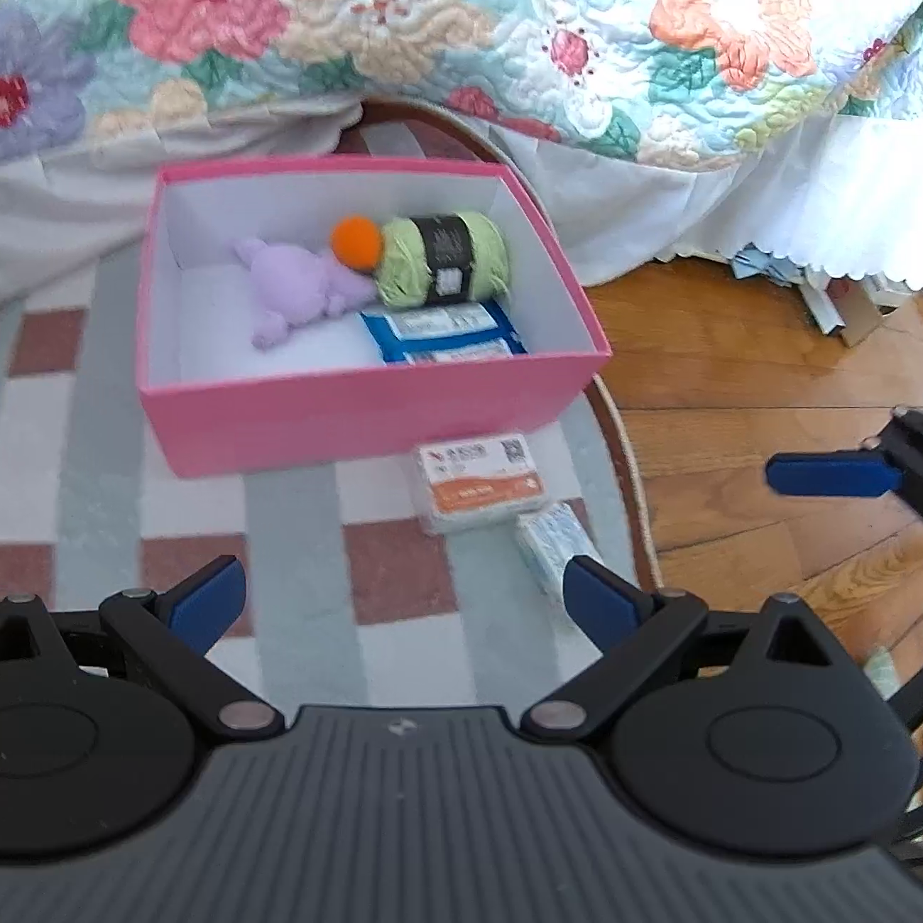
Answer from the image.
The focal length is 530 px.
Would someone who claims the purple plush toy lies left of the image centre be mistaken?
no
One statement says the purple plush toy is right of the image centre; another says it is left. Which should be accepted, the second or the first?
the second
With col = int(2 * x / width), which index would the pink box seen at column 226, row 405 get, column 1 or column 0?
column 0
